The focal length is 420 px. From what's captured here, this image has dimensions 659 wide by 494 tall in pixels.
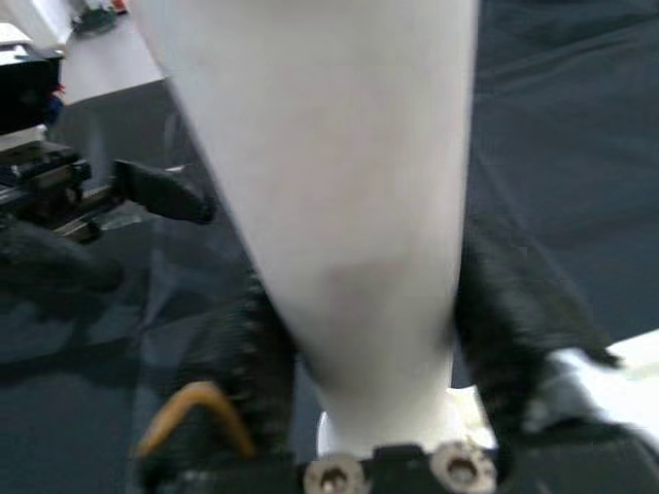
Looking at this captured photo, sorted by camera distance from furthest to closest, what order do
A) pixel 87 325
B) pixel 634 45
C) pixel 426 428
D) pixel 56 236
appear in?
pixel 634 45
pixel 87 325
pixel 56 236
pixel 426 428

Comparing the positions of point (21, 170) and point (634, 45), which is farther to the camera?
point (634, 45)

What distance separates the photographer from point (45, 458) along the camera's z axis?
7.69 inches

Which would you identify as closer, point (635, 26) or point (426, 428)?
point (426, 428)

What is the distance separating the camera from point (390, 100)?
0.050 metres

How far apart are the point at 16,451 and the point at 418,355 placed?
0.729 ft

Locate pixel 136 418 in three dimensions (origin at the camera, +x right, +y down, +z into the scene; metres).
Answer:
(-0.096, 0.087, 0.207)

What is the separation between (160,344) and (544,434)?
0.712 feet

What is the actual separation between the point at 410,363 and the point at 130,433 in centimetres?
18.5

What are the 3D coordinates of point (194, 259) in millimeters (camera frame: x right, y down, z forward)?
(-89, 11, 274)

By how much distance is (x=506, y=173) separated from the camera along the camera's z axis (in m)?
0.319

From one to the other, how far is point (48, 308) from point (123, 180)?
9.0 centimetres

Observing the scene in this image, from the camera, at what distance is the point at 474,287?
0.066 metres

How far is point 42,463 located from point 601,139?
0.433 metres

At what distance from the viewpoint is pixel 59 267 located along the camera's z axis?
17.6 centimetres

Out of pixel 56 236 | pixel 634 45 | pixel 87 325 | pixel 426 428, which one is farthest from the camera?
pixel 634 45

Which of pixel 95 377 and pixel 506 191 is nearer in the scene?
pixel 95 377

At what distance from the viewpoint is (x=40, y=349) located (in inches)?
9.28

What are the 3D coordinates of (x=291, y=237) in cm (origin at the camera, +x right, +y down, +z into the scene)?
(-0.5, -0.1, 5.4)

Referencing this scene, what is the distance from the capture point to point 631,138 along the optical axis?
0.344 metres

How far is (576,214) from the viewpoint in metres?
0.287

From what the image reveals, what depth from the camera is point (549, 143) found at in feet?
1.124

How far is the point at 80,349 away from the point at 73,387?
0.075ft
